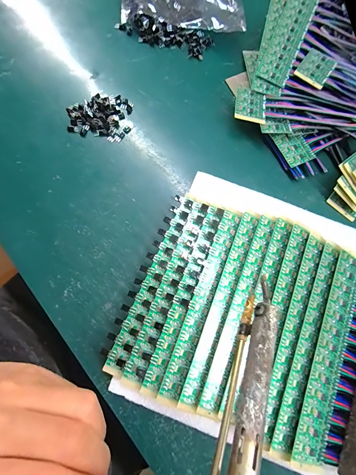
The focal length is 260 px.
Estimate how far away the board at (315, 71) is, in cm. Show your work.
Edge pixels: (325, 54), (307, 83)
Physical size ≈ 3.6 cm
Apparent size = √((325 − 307)² + (83 − 54)²) = 34 px
Distance = focal length × physical size / apparent size = 260 × 3.6 / 34 = 27.5 cm
